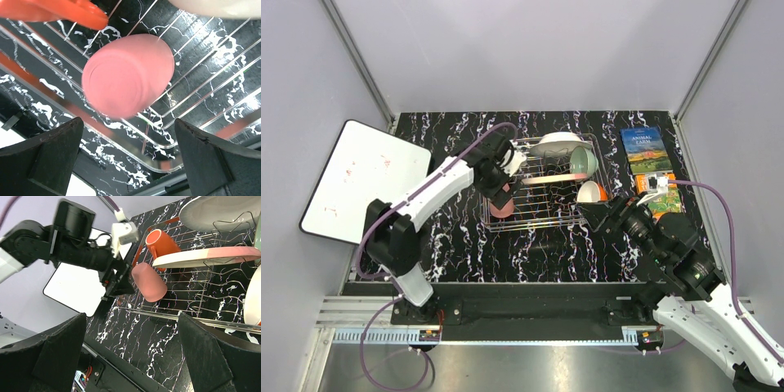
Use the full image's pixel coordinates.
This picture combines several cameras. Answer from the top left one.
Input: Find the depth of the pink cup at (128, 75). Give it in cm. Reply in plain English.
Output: About 10.6cm from the camera.
